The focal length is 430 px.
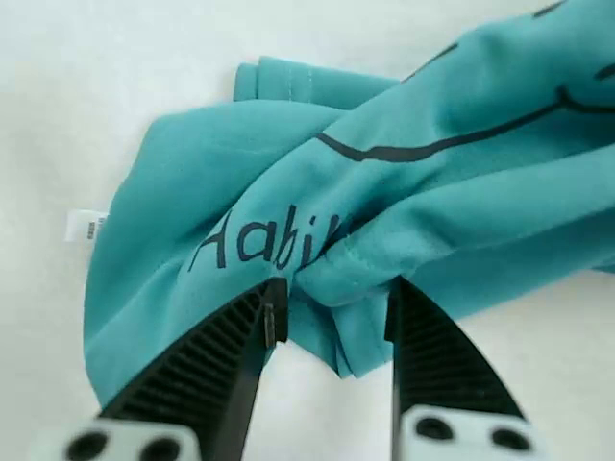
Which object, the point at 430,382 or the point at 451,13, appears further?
the point at 451,13

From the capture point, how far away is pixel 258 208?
0.126 metres

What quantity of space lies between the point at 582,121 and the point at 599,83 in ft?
0.037

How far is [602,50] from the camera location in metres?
0.091

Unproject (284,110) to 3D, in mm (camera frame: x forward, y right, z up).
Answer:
(135, -7, 37)

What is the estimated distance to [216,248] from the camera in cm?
13.1

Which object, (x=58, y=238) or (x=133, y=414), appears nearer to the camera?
(x=133, y=414)

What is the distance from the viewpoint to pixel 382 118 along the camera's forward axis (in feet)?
0.375

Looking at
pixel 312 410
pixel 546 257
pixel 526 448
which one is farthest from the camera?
pixel 312 410

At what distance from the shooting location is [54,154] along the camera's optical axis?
0.585 ft

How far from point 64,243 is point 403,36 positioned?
15.6 cm

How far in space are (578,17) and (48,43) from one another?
0.183 m

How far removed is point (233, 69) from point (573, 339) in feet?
0.512

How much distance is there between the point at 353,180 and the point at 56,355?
0.156 meters

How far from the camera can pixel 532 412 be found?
158 millimetres

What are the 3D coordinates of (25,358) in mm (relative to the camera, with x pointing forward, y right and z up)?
(192, -124, -57)

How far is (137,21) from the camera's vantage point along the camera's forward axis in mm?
166

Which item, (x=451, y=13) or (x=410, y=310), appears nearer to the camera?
(x=410, y=310)

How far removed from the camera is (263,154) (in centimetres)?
13.4

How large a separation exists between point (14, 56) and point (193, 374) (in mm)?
163

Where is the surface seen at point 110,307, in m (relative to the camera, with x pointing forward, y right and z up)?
(0.151, -0.068, -0.027)

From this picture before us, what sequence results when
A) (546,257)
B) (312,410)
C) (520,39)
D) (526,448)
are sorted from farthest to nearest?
(312,410)
(546,257)
(520,39)
(526,448)

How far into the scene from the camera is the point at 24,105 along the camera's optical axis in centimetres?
17.8
